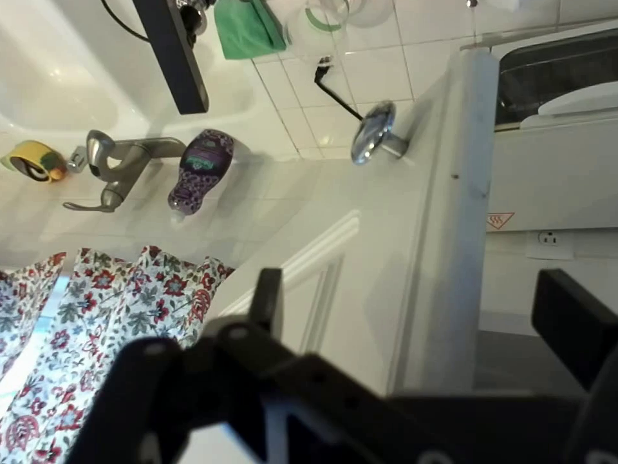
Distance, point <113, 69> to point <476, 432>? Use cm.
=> about 119.2 cm
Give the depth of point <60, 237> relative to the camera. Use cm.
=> about 122.8 cm
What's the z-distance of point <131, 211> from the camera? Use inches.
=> about 46.9 in
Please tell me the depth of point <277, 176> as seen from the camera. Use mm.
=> about 1084 mm
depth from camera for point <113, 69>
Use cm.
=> about 109.8 cm
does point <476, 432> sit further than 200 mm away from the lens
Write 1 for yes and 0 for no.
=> 0
